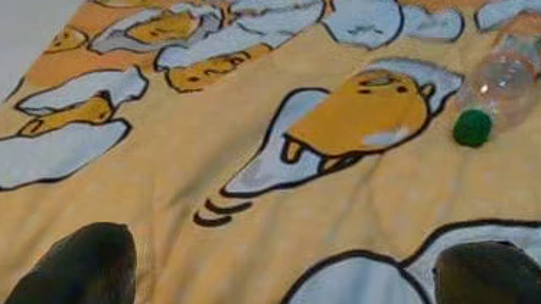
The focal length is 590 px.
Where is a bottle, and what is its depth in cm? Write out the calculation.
Location: (498, 97)
Opposite edges: (479, 63), (536, 103)
Size in pixels = sqrt((536 - 479)^2 + (103 - 63)^2) = 70 px
True size: about 6.3 cm
Distance = focal length * true size / size in pixels = 590 * 6.3 / 70 = 53.1 cm
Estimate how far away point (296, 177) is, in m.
0.449
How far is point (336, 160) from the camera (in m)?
0.461
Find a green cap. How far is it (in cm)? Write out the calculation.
Location: (472, 127)
Opposite edges: (455, 122), (490, 133)
Size in pixels = sqrt((490 - 455)^2 + (133 - 122)^2) = 37 px
True size: about 2.8 cm
Distance = focal length * true size / size in pixels = 590 * 2.8 / 37 = 44.6 cm
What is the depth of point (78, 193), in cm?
46.1
